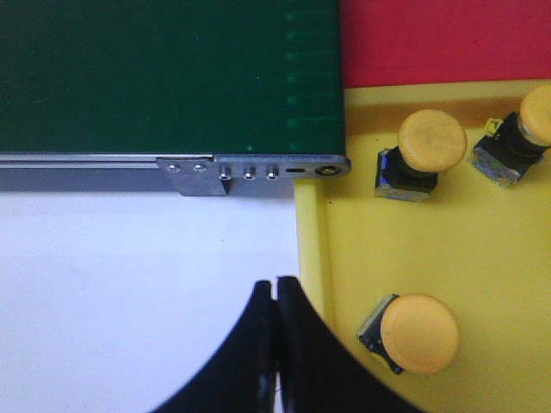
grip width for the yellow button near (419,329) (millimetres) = 37
